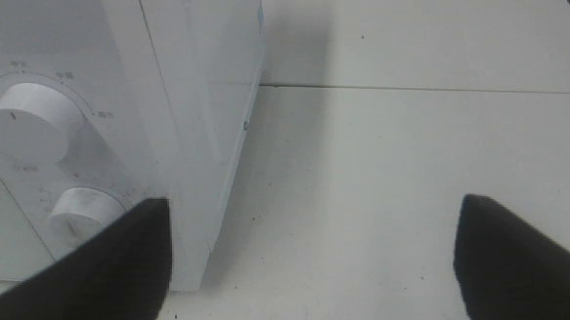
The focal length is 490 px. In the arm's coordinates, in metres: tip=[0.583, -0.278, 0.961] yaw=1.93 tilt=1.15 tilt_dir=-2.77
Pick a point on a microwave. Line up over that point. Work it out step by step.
Microwave: at (118, 85)
Spot straight below the gripper: below the picture
Gap right in the picture ≈ -0.087 m
Gap up in the picture ≈ 0.101 m
Picture right, in the arm's axes = (cos(yaw), sin(yaw)) = (cos(1.93), sin(1.93)) = (-0.352, 0.936)
Picture up, in the arm's axes = (-sin(yaw), cos(yaw)) = (-0.936, -0.352)
Move = gap right × picture right + gap up × picture up = -0.087 × (-0.352, 0.936) + 0.101 × (-0.936, -0.352) = (-0.064, -0.117) m
Target = tip + move = (0.583, -0.278) + (-0.064, -0.117) = (0.519, -0.395) m
Length of the move = √((-0.064)² + (-0.117)²) = 0.133 m
Lined up before the move (within 0.02 m)? 0.133 ≥ 0.02, so no
